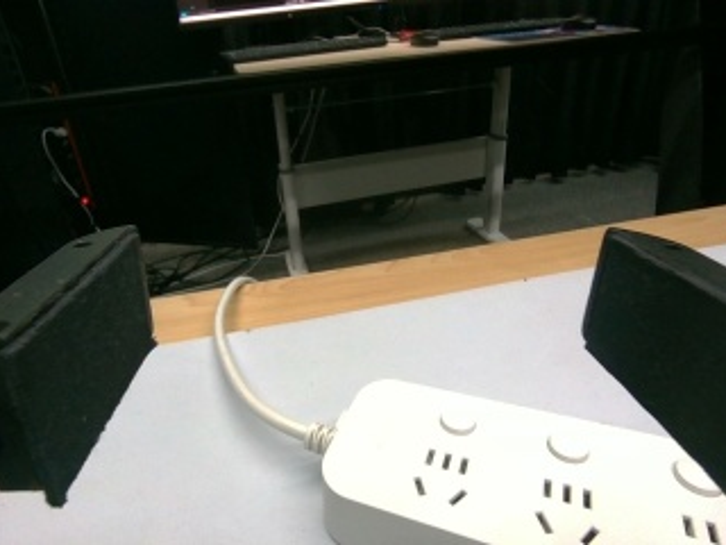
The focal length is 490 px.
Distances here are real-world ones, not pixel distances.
Please compute the straight-line distance between the spot at pixel <144, 178> and the spot at pixel <134, 166>. Use a full sentence. Answer: distance from the spot at pixel <144, 178> to the spot at pixel <134, 166> is roughly 4.8 cm
How far is the spot at pixel <500, 294> located from the spot at pixel <527, 312>? Use a full sentence. Answer: The spot at pixel <500, 294> and the spot at pixel <527, 312> are 2.7 cm apart.
If I'm looking through this camera, how far away is the spot at pixel <500, 294>? Use a full sentence. Answer: In camera coordinates, the spot at pixel <500, 294> has a depth of 35.9 cm.
Depth estimate for the spot at pixel <615, 523>, please. Use a full sentence. Answer: The spot at pixel <615, 523> is at a depth of 17.0 cm.
If I'm looking through this camera, how far away is the spot at pixel <128, 287>? Use a full sentence. Answer: The distance between the lens and the spot at pixel <128, 287> is 8.9 cm.
How far is the spot at pixel <615, 523> away from the spot at pixel <427, 48>? Use a full sentence. Answer: The 3D distance between the spot at pixel <615, 523> and the spot at pixel <427, 48> comes to 126.0 cm.
What's farther from the viewpoint: the spot at pixel <527, 312> or the spot at pixel <144, 178>? Use a full sentence. Answer: Looking at the spot at pixel <527, 312> and the spot at pixel <144, 178>, the one further back is the spot at pixel <144, 178>.
